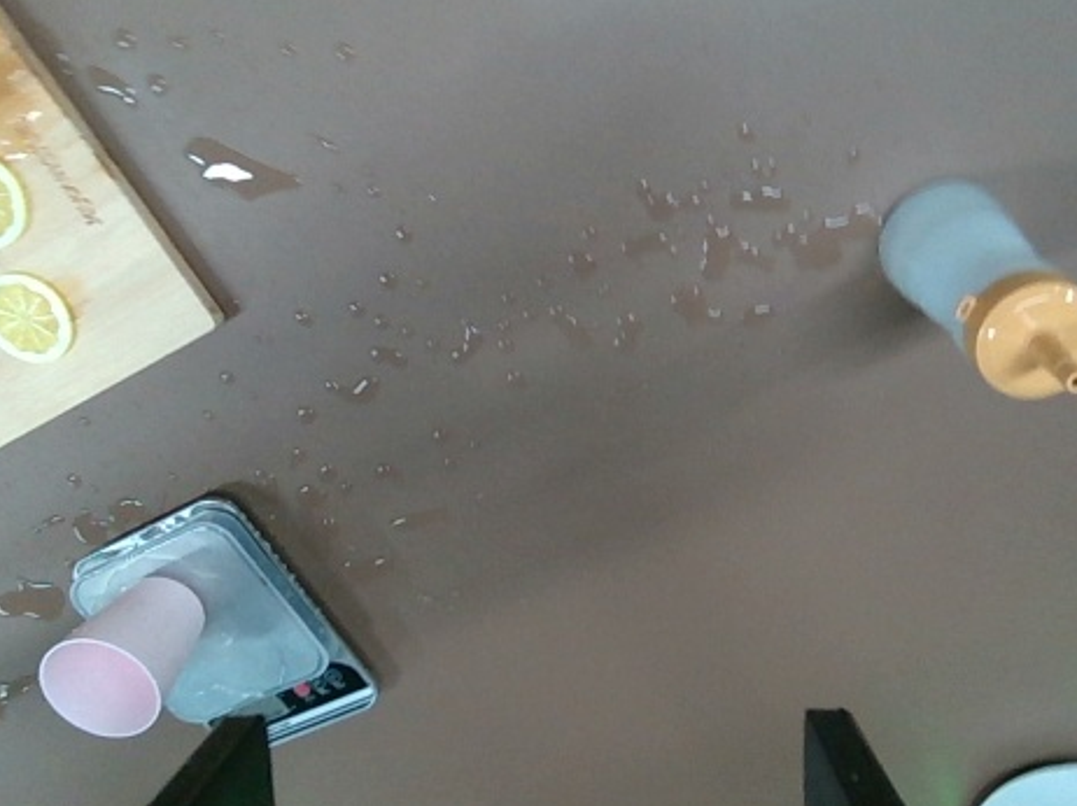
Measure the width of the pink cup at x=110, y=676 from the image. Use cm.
Roughly 6.7 cm
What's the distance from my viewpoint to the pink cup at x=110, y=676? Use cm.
Roughly 54.4 cm
